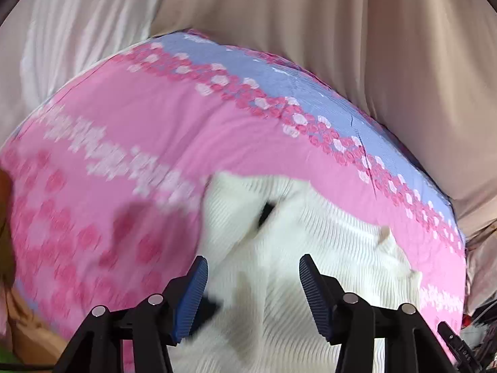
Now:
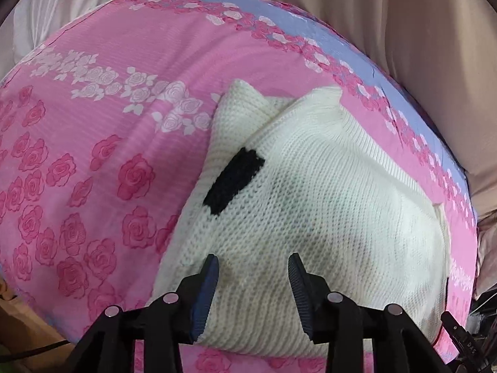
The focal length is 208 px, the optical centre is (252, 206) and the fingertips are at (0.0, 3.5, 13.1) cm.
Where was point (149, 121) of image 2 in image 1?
[155, 208]
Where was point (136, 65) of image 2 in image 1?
[139, 145]
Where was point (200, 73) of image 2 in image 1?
[192, 156]
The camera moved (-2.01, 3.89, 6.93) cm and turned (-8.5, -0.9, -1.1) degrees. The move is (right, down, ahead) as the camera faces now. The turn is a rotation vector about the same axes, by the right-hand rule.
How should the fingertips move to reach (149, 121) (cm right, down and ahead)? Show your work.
Same point in image 1: (155, 208)
Lens distortion: too large to triangulate
Depth ~ 15.0 cm
Right of the camera ~ -8.7 cm
Down from the camera ~ -7.2 cm
Offset = (right, down, depth) - fingertips = (-8.7, -7.2, 15.0) - (0.0, 3.5, 13.1) = (-8.7, -10.7, 1.9) cm
Between the fingers? no
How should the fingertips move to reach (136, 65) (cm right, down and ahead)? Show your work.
Same point in image 1: (139, 145)
Lens distortion: too large to triangulate
Depth ~ 17.4 cm
Right of the camera ~ -13.7 cm
Down from the camera ~ -16.6 cm
Offset = (right, down, depth) - fingertips = (-13.7, -16.6, 17.4) - (0.0, 3.5, 13.1) = (-13.7, -20.1, 4.3) cm
Between the fingers? no
